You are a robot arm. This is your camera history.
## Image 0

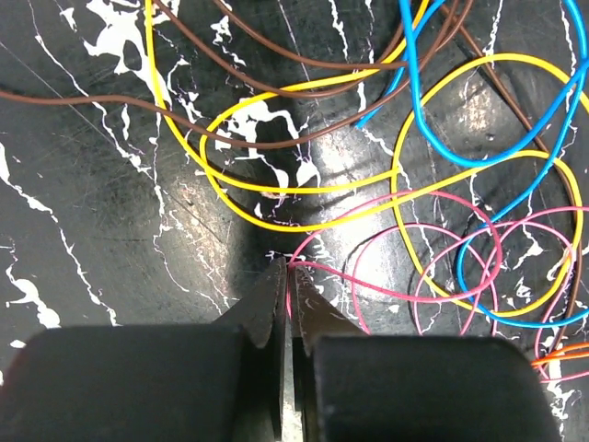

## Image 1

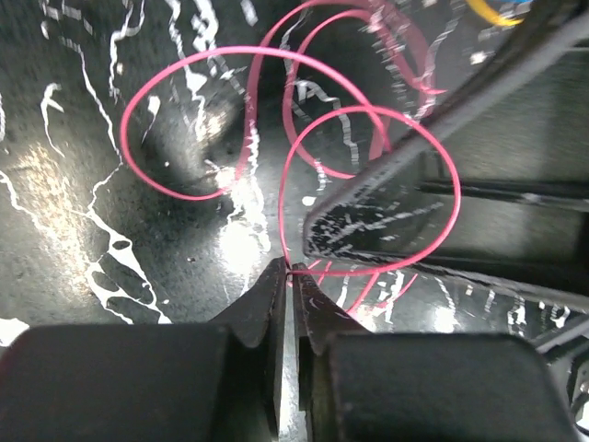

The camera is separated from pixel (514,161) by 0.083 m.
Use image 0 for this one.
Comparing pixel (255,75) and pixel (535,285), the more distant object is pixel (535,285).
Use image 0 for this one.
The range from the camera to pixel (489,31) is 0.128 m.
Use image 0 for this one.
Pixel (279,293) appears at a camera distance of 0.105 m.
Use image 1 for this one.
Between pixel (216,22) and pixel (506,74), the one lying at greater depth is pixel (216,22).
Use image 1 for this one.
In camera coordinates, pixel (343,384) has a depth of 0.038 m.
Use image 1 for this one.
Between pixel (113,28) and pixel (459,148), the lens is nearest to pixel (459,148).
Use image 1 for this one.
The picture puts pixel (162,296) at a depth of 0.182 m.
